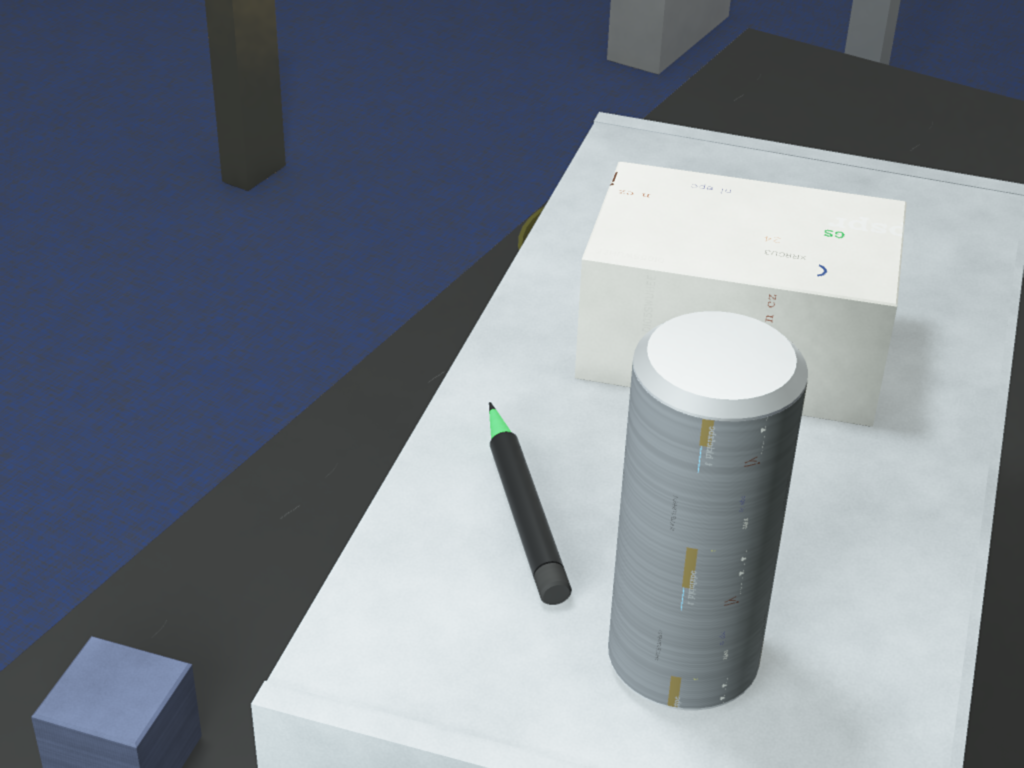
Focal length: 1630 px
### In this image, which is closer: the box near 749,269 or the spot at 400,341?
the box near 749,269

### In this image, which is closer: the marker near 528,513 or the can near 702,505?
the can

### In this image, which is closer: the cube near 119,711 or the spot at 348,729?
the spot at 348,729

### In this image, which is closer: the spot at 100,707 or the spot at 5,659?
the spot at 100,707

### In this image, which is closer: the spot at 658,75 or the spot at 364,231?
the spot at 364,231

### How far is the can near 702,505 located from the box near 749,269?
around 7.5 inches

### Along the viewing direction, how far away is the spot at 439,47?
around 141.6 inches

